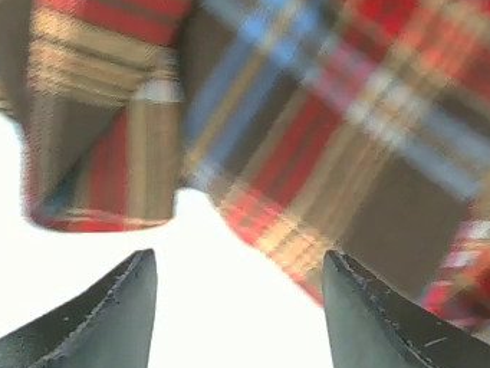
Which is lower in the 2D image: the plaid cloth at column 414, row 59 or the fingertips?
the fingertips
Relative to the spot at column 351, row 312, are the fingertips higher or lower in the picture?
higher
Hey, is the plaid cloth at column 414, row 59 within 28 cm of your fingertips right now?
yep
